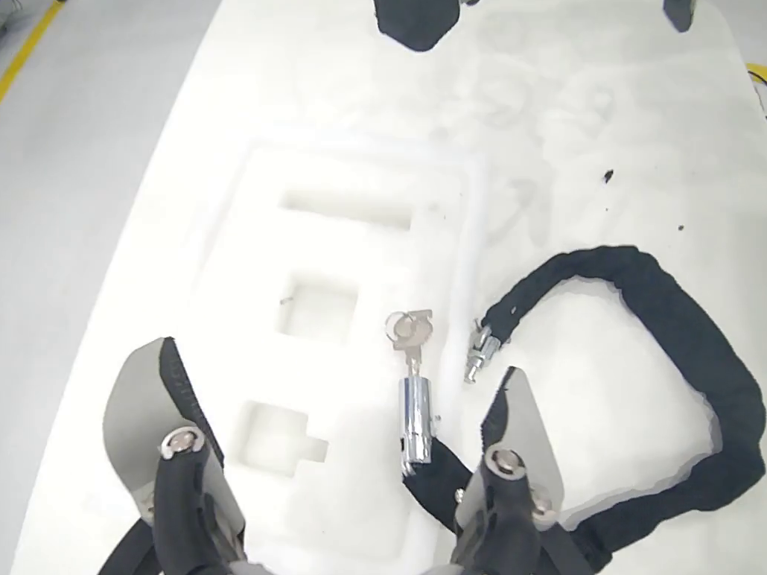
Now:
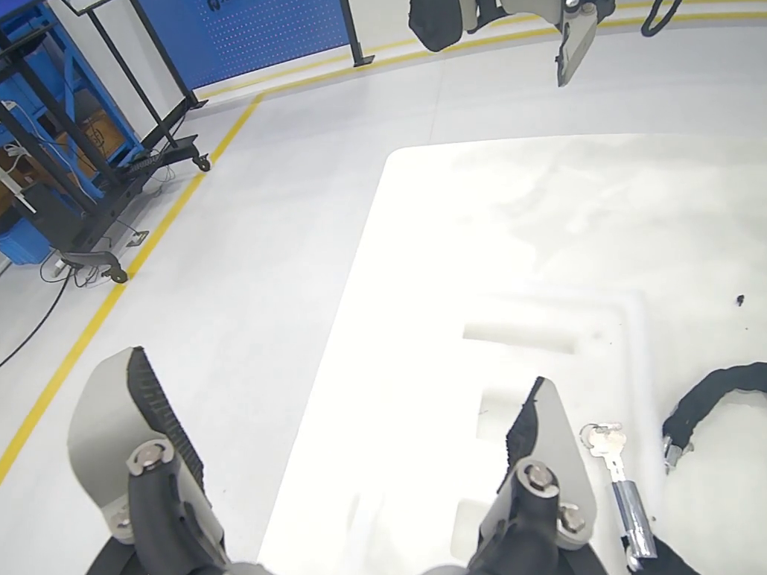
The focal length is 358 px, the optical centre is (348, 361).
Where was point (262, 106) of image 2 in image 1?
out of view
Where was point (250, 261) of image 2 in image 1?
[119, 122]
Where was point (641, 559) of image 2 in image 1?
[414, 464]
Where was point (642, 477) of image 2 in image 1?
[439, 372]
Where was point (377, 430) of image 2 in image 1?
[162, 324]
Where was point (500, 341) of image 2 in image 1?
[325, 213]
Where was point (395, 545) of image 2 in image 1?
hidden
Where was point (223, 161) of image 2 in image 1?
out of view
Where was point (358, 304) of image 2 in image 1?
[172, 164]
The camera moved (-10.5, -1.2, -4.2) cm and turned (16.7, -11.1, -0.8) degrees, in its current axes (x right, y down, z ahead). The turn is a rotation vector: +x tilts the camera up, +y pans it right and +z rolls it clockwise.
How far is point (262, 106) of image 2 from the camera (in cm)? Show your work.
Match in image 1: out of view, so can't triangulate
Depth by eye ≈ 263.6 cm
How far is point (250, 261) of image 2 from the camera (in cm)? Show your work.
Match in image 1: (119, 122)
Lens distortion: too large to triangulate
Depth by eye ≈ 159.3 cm
